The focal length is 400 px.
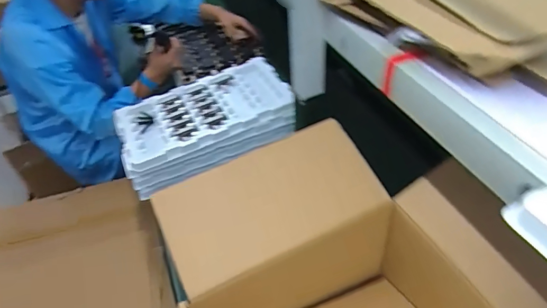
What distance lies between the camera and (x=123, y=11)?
1474 mm

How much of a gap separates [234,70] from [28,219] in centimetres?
79.7

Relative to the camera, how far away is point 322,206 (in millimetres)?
661

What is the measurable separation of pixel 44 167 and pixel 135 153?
113.8 centimetres

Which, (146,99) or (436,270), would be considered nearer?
(436,270)

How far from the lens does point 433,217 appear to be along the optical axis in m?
0.542

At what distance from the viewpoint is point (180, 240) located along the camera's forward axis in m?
0.643

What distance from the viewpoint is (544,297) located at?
46.4 cm

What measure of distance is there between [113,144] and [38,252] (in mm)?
409

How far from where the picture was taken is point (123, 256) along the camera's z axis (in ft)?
3.584

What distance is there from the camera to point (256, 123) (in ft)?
3.186

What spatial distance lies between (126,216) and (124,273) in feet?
0.594

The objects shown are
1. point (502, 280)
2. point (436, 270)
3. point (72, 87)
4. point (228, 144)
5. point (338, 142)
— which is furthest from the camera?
point (72, 87)

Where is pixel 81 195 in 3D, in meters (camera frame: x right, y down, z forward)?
(-0.620, 0.132, 1.283)

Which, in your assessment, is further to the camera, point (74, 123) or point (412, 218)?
point (74, 123)

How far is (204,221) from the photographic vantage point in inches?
25.16

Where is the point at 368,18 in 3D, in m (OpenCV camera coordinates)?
(0.126, -0.179, 0.524)

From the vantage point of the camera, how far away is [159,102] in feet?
3.515

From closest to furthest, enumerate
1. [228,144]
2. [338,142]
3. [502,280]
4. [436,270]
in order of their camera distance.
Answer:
[502,280]
[436,270]
[338,142]
[228,144]

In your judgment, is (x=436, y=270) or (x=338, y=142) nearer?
(x=436, y=270)

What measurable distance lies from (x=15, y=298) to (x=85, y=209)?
0.997ft

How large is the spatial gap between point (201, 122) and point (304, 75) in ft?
1.276

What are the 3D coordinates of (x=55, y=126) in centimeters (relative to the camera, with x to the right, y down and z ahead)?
(-73.9, -9.4, 134.8)
